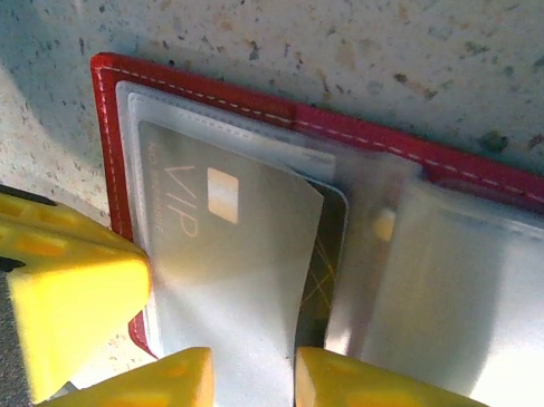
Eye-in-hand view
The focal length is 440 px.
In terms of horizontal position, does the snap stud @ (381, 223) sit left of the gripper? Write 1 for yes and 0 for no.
0

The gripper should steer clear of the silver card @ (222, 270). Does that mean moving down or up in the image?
Down.

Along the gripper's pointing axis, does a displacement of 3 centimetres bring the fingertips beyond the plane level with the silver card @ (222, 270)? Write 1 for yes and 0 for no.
1

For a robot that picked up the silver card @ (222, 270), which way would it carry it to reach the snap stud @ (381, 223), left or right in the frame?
Right.

